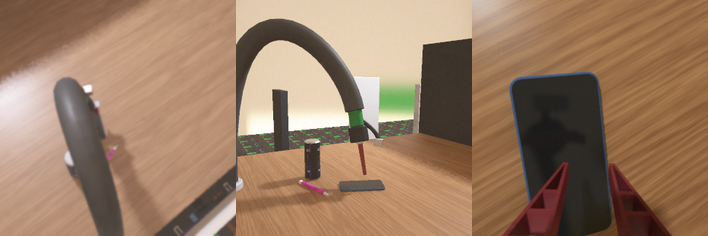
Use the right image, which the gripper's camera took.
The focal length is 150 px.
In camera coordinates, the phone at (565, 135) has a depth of 12.2 cm.
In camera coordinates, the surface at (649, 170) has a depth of 15.3 cm.
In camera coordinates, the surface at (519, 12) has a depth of 11.4 cm.
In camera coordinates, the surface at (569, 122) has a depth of 12.2 cm.
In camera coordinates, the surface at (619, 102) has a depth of 13.9 cm.
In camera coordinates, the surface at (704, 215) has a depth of 17.6 cm.
